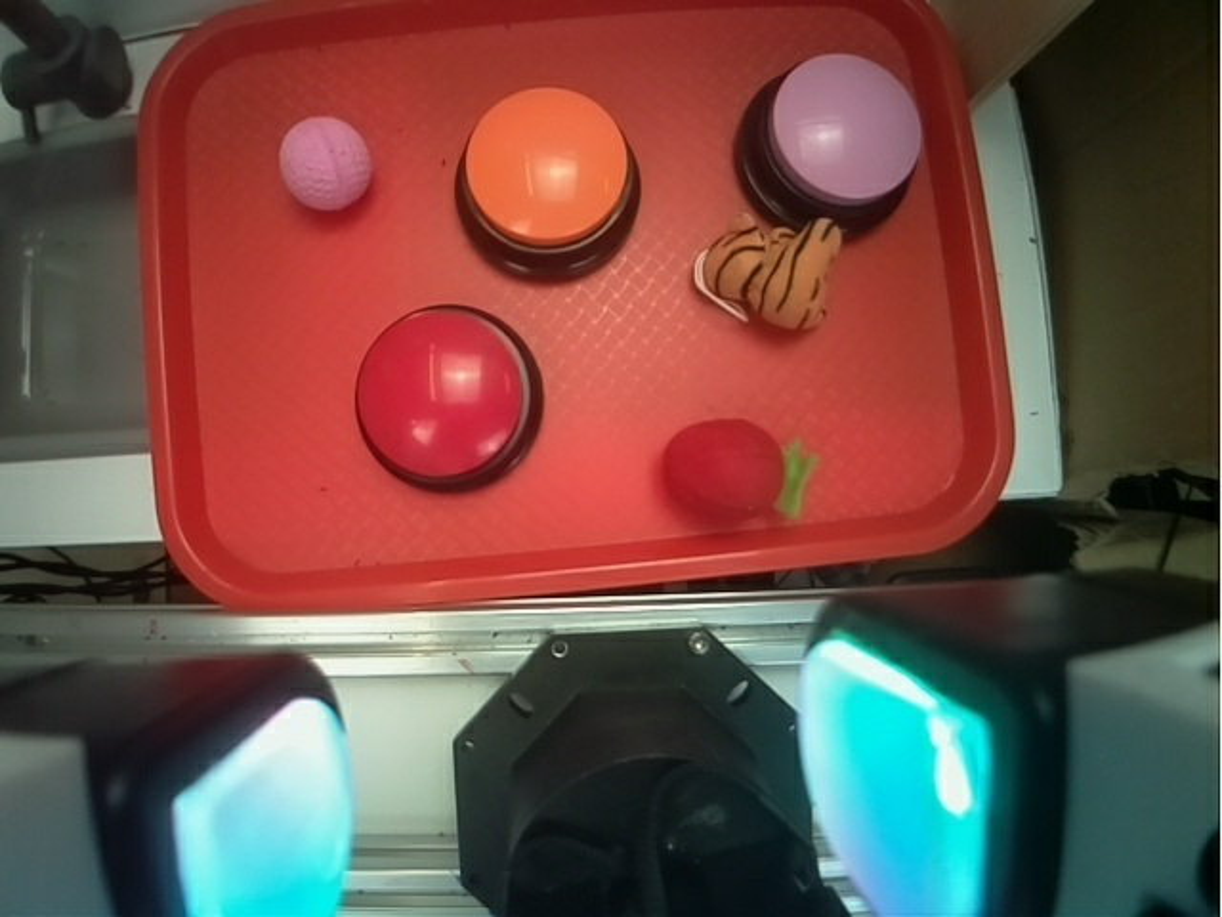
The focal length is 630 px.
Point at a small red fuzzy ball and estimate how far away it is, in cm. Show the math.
Pixel: (724, 469)
Opposite edges: (661, 471), (783, 471)
Span in pixels = 783 − 661 = 122 px
Real span ≈ 5.2 cm
Depth = focal length × real span / span in pixels = 630 × 5.2 / 122 = 26.9 cm
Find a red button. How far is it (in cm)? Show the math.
Pixel: (443, 396)
Opposite edges: (382, 333), (513, 464)
Span in pixels = √((513 − 382)² + (464 − 333)²) = 185 px
Real span ≈ 8.2 cm
Depth = focal length × real span / span in pixels = 630 × 8.2 / 185 = 27.9 cm
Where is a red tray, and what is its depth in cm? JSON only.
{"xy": [251, 480], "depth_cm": 30.1}
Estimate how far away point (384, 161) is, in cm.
30.8
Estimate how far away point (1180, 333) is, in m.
0.252
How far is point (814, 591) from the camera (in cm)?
29.7
